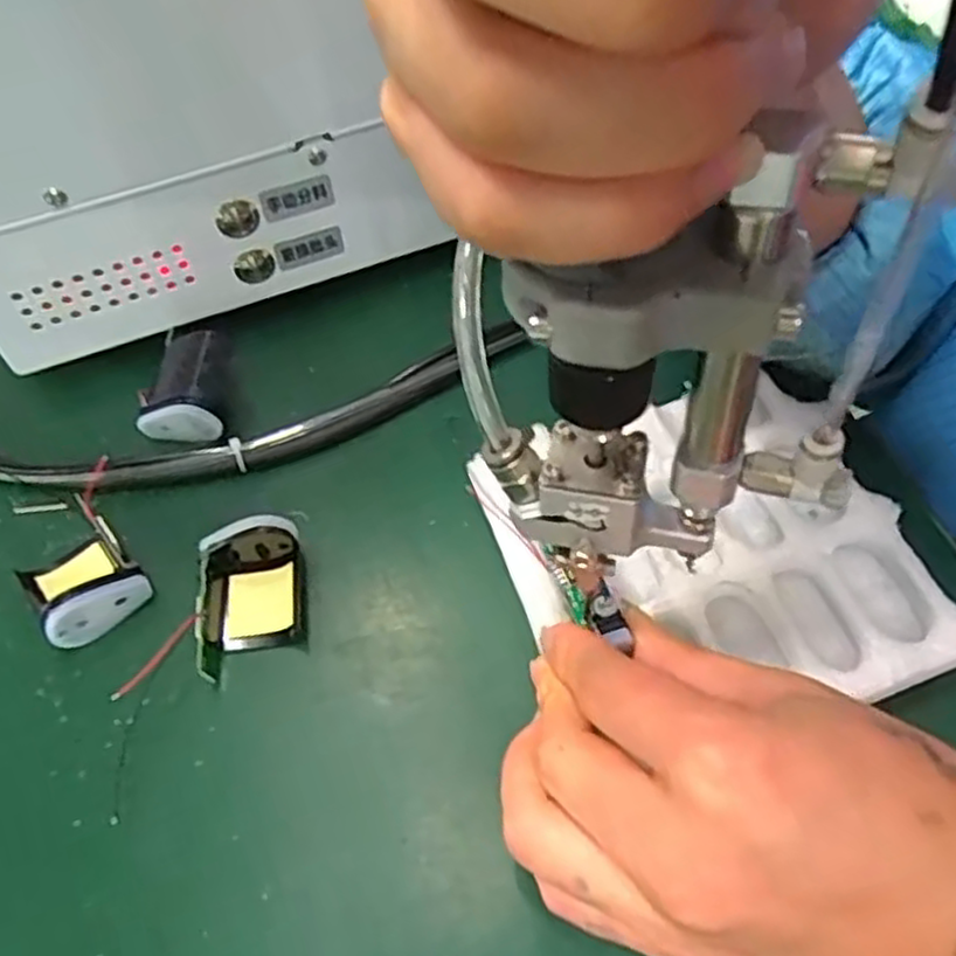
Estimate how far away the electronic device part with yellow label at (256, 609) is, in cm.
29.4
